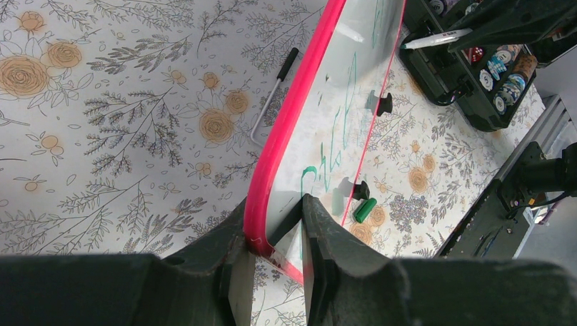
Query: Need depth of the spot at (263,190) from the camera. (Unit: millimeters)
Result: approx. 94 millimeters
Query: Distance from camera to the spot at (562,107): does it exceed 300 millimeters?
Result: yes
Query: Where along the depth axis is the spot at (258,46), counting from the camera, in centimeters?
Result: approx. 39.6 centimeters
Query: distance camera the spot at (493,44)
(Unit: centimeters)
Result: approx. 31.2 centimeters
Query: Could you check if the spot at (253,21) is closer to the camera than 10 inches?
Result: no
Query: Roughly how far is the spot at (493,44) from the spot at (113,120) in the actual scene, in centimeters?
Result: approx. 39.3 centimeters
